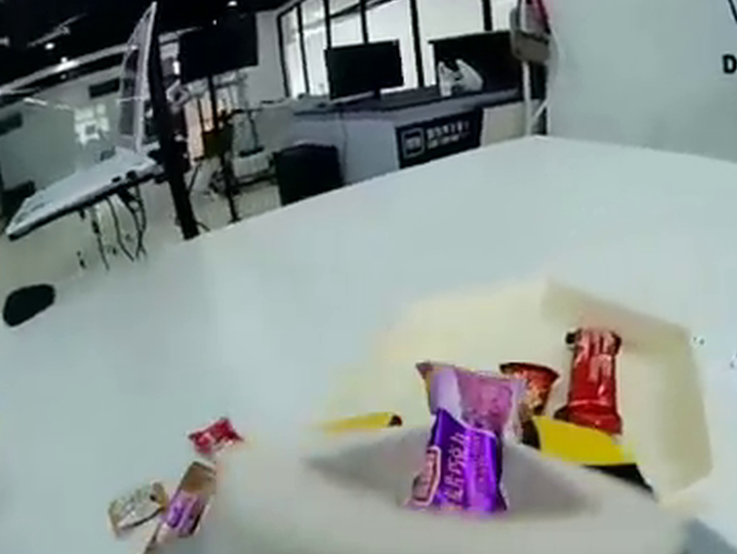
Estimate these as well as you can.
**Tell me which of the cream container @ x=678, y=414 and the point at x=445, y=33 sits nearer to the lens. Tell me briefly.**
The cream container @ x=678, y=414 is in front.

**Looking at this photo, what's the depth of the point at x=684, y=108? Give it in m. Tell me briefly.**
The camera is 1.721 m from the point at x=684, y=108.

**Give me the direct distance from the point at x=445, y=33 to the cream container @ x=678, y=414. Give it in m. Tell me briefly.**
About 3.957 m apart.

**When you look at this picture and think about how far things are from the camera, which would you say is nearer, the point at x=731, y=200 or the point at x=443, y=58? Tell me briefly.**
The point at x=731, y=200 is the nearer one.

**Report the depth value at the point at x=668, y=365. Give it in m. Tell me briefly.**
0.206 m.

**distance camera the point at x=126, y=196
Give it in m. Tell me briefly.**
Looks like 0.858 m.

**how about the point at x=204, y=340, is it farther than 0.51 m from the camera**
No

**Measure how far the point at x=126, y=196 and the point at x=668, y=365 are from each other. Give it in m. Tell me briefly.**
About 1.000 m.

